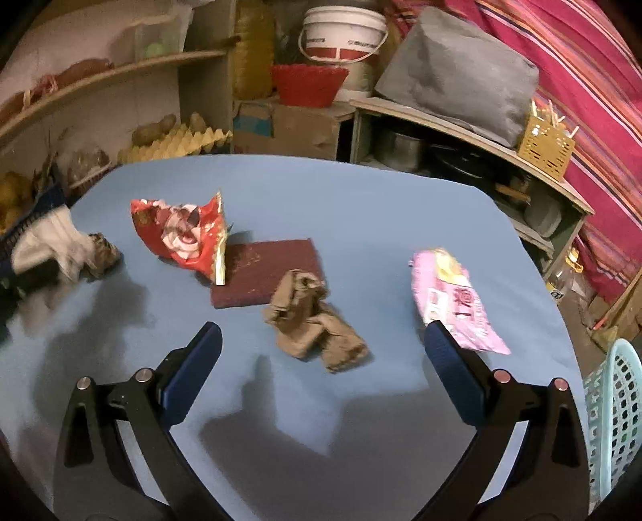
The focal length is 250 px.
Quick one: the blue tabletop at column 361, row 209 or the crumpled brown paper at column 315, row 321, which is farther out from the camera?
The blue tabletop
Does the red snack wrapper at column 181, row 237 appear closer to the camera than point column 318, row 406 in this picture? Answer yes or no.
No
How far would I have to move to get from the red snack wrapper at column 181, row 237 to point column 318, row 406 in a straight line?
Around 5.8 inches
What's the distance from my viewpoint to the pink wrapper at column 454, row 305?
Around 5.7 inches
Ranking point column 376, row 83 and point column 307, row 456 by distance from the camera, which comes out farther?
Point column 376, row 83
